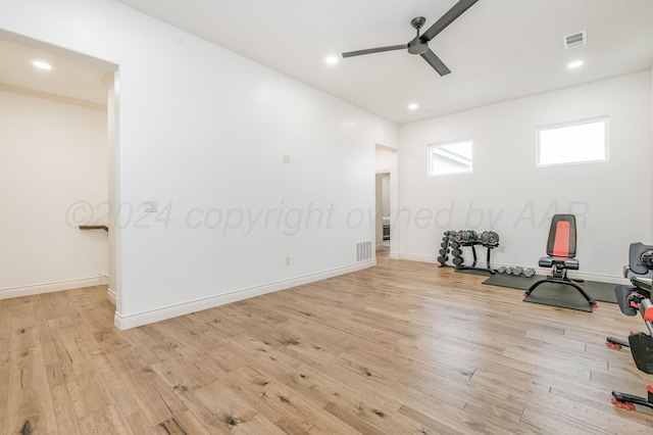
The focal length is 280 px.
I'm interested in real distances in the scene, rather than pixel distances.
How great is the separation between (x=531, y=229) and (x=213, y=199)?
524cm

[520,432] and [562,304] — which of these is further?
[562,304]

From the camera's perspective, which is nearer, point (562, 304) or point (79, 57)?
point (79, 57)

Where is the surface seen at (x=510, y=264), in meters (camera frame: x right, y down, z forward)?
(3.38, 0.87, 5.22)

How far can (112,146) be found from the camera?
3293mm

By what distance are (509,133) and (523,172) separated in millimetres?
768

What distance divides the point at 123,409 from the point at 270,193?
283 cm

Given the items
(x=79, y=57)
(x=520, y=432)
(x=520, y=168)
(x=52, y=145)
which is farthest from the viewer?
(x=520, y=168)

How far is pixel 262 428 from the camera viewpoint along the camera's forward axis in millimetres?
1470

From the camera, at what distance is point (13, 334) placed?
2.63m

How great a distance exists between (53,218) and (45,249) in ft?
1.52

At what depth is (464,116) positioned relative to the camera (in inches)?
227

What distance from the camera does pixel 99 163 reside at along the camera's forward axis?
4.57 metres

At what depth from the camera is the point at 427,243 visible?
247 inches

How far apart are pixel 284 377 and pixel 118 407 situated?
0.95 meters

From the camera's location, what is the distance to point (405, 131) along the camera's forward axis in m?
6.60

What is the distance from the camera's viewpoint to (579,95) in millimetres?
4586

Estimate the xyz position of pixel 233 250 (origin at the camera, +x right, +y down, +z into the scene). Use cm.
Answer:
(-118, 42, 361)

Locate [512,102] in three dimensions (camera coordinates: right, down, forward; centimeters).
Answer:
(340, -210, 520)

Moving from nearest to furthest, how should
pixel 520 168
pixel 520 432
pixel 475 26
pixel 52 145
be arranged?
pixel 520 432 → pixel 475 26 → pixel 52 145 → pixel 520 168

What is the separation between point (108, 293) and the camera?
3752 millimetres

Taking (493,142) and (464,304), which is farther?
(493,142)

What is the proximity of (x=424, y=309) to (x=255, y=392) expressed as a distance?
2.15 metres
